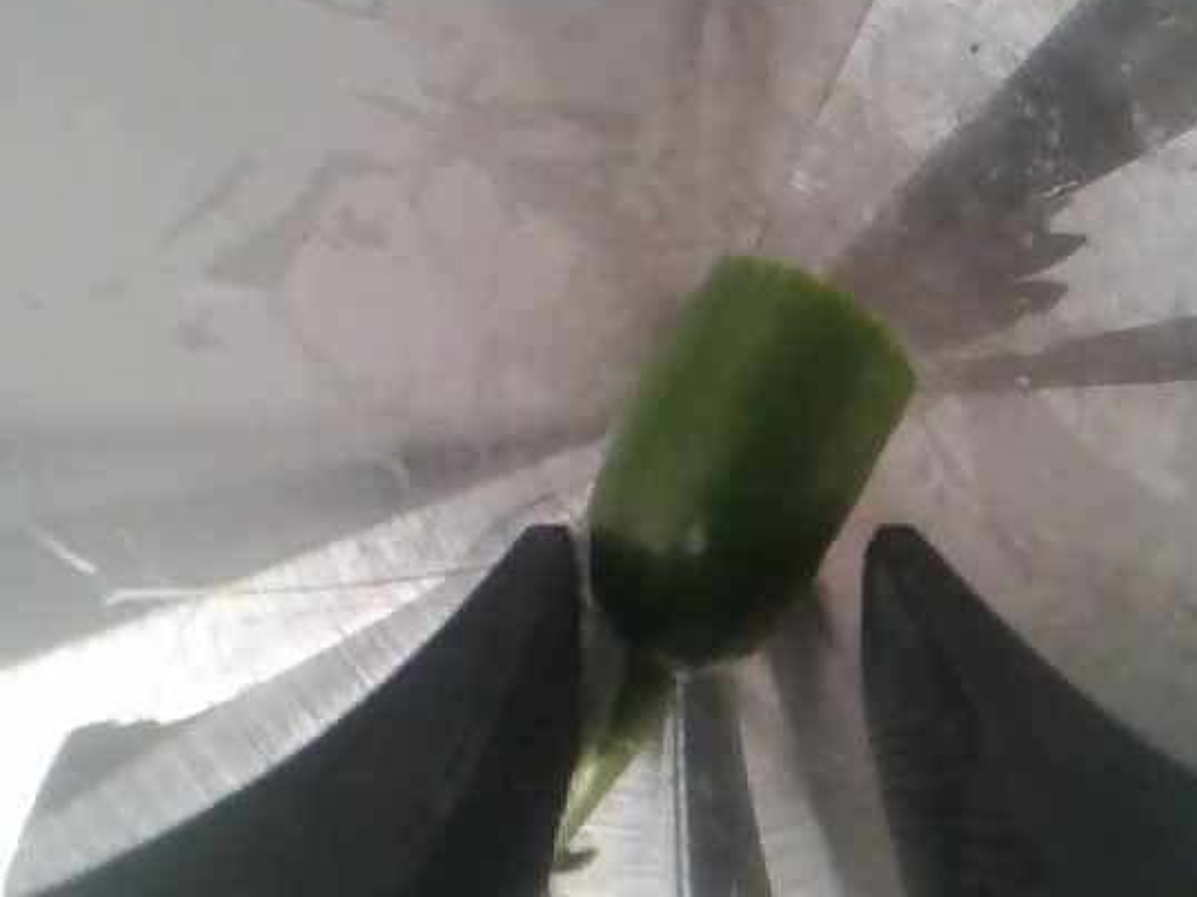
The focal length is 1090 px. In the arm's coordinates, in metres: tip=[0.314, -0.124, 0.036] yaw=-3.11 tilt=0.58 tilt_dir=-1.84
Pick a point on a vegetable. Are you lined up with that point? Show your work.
Vegetable: at (746, 455)
Spot straight below the gripper: (722, 605)
Error right in the image ≈ 0.001 m
Error up in the image ≈ 0.016 m
Image right, in the arm's axes = (cos(yaw), sin(yaw)) = (cos(-3.11), sin(-3.11)) = (-1.000, -0.032)
Image up, in the arm's axes = (-sin(yaw), cos(yaw)) = (0.032, -1.000)
Move = error right × image right + error up × image up = 0.001 × (-1.000, -0.032) + 0.016 × (0.032, -1.000) = (0.000, -0.016) m
Target = tip + move = (0.314, -0.124) + (0.000, -0.016) = (0.314, -0.140) m
Distance to move = √(0.000² + (-0.016)²) = 0.016 m
Lined up (within 0.02 m)? 0.016 < 0.02, so yes
